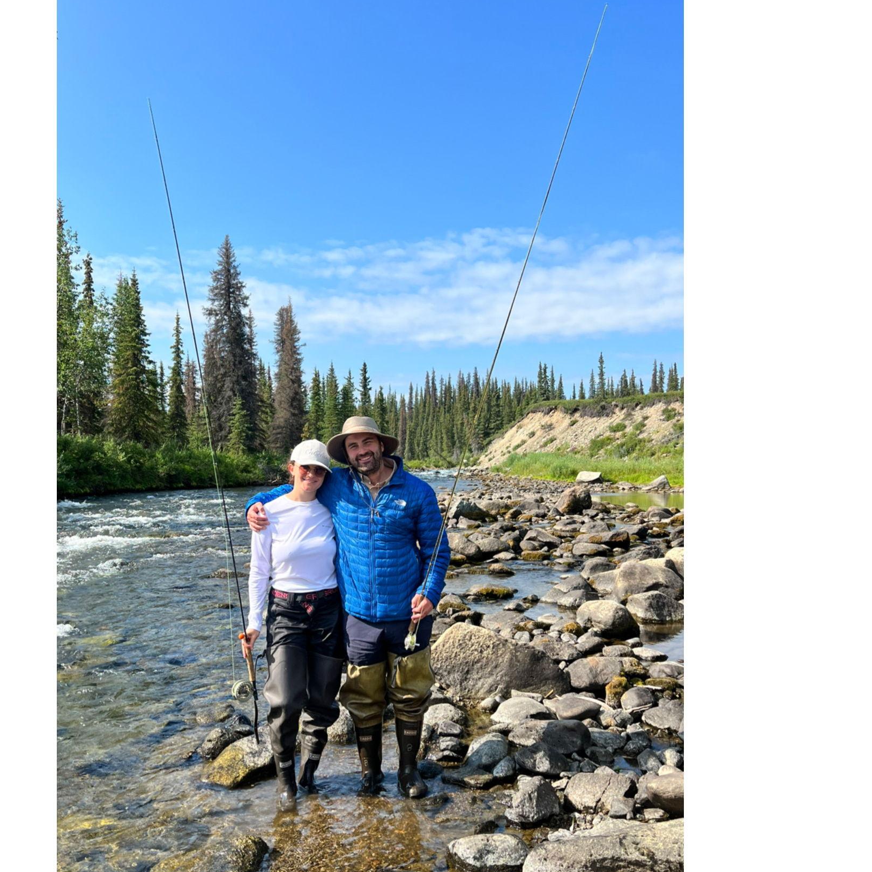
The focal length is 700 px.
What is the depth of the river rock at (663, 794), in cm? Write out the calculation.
Endpoints: (677, 771), (677, 816)
Actual size ≈ 25.8 cm
Size in the image = 816 − 771 = 45 px
Distance from the camera = focal length × actual size / size in the image = 700 × 25.8 / 45 = 401.3 cm
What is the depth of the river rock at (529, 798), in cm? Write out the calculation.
Endpoints: (505, 811), (560, 811)
Actual size ≈ 32.8 cm
Size in the image = 560 − 505 = 55 px
Distance from the camera = focal length × actual size / size in the image = 700 × 32.8 / 55 = 417.5 cm
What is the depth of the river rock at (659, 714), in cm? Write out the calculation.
Endpoints: (641, 716), (683, 716)
Actual size ≈ 33.9 cm
Size in the image = 683 − 641 = 42 px
Distance from the camera = focal length × actual size / size in the image = 700 × 33.9 / 42 = 565.0 cm
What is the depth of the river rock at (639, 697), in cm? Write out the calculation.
Endpoints: (620, 699), (657, 699)
Actual size ≈ 32.5 cm
Size in the image = 657 − 620 = 37 px
Distance from the camera = focal length × actual size / size in the image = 700 × 32.5 / 37 = 614.9 cm
